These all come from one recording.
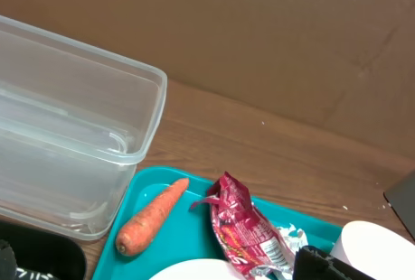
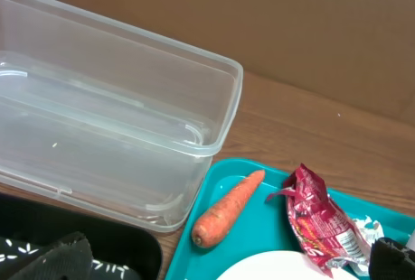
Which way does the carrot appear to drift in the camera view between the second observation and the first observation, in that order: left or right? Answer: left
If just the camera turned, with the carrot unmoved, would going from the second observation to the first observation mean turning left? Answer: no
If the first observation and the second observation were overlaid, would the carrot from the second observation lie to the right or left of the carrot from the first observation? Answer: right
